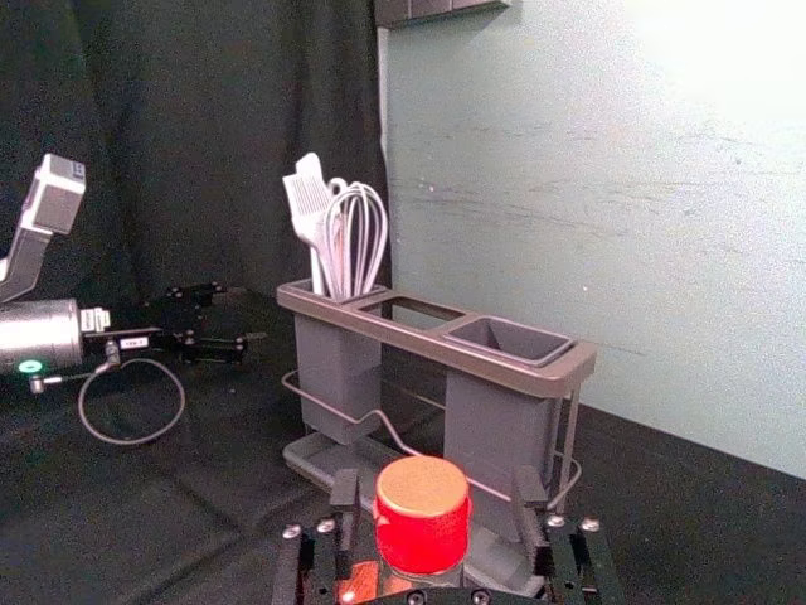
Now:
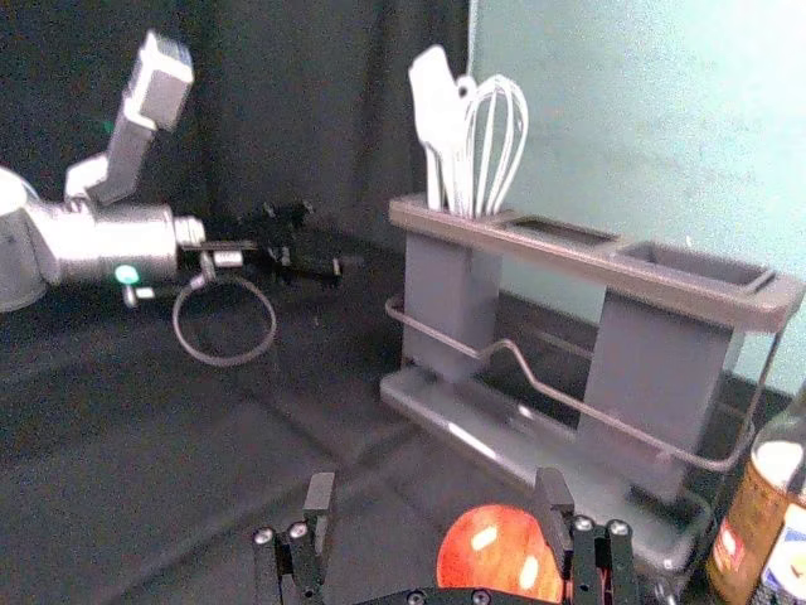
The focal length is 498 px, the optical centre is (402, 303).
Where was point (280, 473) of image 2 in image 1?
[179, 548]
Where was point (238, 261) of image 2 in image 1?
[144, 345]
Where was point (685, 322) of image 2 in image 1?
[503, 390]
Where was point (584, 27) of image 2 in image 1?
[479, 104]
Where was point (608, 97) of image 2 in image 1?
[505, 165]
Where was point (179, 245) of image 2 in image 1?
[83, 335]
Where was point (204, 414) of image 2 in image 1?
[111, 494]
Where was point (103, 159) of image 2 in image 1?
[5, 262]
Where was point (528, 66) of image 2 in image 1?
[435, 137]
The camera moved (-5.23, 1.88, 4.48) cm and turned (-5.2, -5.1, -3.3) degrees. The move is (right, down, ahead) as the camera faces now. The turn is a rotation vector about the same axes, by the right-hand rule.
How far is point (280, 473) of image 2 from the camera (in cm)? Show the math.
In image 1: (179, 548)
Lens distortion: small
Corrected for the turn = (179, 548) rotated by (5.2, 5.1, 3.3) degrees = (226, 476)
Disparity in x = 226 - 280 = -54 px
Pixels from centre = 226 - 402 = -176 px
Depth = (focal length * move right - pixels from centre * move ahead) / disparity = (498 * (-5.23) - (-176) * 4.48) / (-54) = (-2604.54 - (-788.48)) / (-54) = -1816.06 / (-54) = 33.6 cm
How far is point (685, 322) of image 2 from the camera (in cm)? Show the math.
In image 1: (503, 390)
Lens distortion: small
Corrected for the turn = (503, 390) rotated by (5.2, 5.1, 3.3) degrees = (545, 352)
Disparity in x = 545 - 685 = -140 px
Pixels from centre = 545 - 402 = 143 px
Depth = (focal length * move right - pixels from centre * move ahead) / disparity = (498 * (-5.23) - 143 * 4.48) / (-140) = (-2604.54 - 640.64) / (-140) = -3245.18 / (-140) = 23.2 cm
